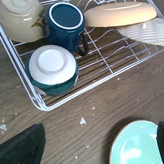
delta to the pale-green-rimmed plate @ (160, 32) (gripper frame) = Right by 11.1 cm; up by 4.8 cm; forward by 19.7 cm
